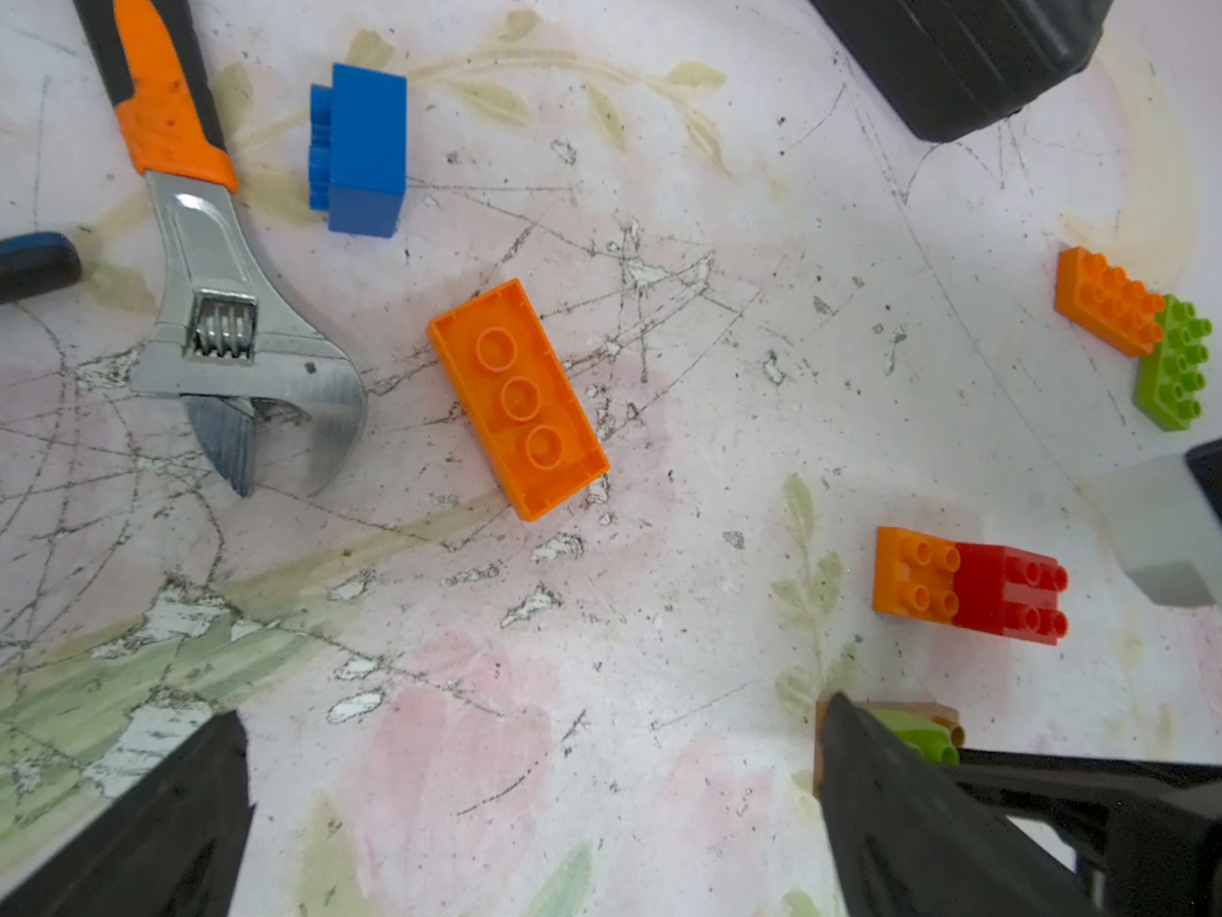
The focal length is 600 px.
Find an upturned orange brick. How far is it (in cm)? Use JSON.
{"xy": [519, 400], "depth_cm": 18.3}
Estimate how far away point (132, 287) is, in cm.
16.0
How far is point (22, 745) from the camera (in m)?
0.141
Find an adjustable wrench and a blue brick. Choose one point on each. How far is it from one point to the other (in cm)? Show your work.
Adjustable wrench: at (252, 373), depth ≈ 15.5 cm
Blue brick: at (357, 149), depth ≈ 15.4 cm
Difference across the image ≈ 6.0 cm
Depth difference = 15.5 - 15.4 = 0.1 cm
Straight-line distance = √(difference across the image² + depth difference²) = √(6.0² + 0.1²) = 6.0 cm
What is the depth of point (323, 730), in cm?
16.4
